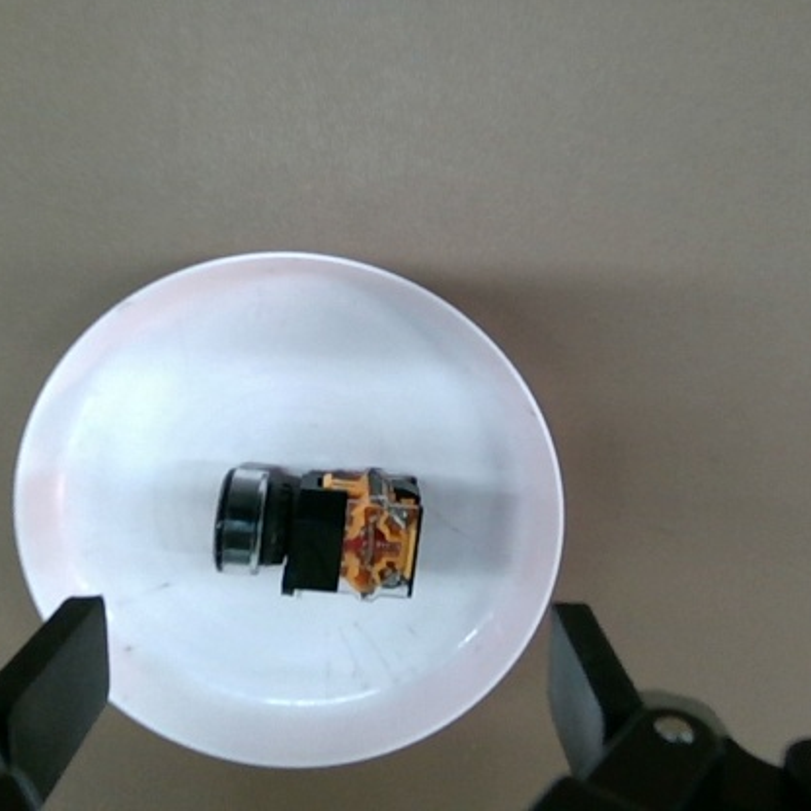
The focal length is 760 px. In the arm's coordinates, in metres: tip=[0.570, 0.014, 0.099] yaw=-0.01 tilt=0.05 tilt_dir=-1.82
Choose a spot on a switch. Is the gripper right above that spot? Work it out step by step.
Switch: at (322, 535)
Spot straight below the gripper: (352, 488)
Offset right in the image ≈ -0.010 m
Offset up in the image ≈ -0.013 m
Image right, in the arm's axes = (cos(yaw), sin(yaw)) = (cos(-0.01), sin(-0.01)) = (1.000, -0.010)
Image up, in the arm's axes = (-sin(yaw), cos(yaw)) = (0.010, 1.000)
Move = offset right × image right + offset up × image up = -0.010 × (1.000, -0.010) + (-0.013) × (0.010, 1.000) = (-0.010, -0.013) m
Target = tip + move = (0.570, 0.014) + (-0.010, -0.013) = (0.560, 0.001) m
Distance to move = √((-0.010)² + (-0.013)²) = 0.016 m
Lined up (within 0.02 m)? 0.016 < 0.02, so yes
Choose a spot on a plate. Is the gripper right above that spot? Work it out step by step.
Plate: at (149, 365)
Spot straight below the gripper: (352, 488)
Offset right in the image ≈ -0.070 m
Offset up in the image ≈ 0.038 m
Image right, in the arm's axes = (cos(yaw), sin(yaw)) = (cos(-0.01), sin(-0.01)) = (1.000, -0.010)
Image up, in the arm's axes = (-sin(yaw), cos(yaw)) = (0.010, 1.000)
Move = offset right × image right + offset up × image up = -0.070 × (1.000, -0.010) + 0.038 × (0.010, 1.000) = (-0.070, 0.039) m
Target = tip + move = (0.570, 0.014) + (-0.070, 0.039) = (0.500, 0.053) m
Distance to move = √((-0.070)² + 0.039²) = 0.080 m
Lined up (within 0.02 m)? 0.080 ≥ 0.02, so no
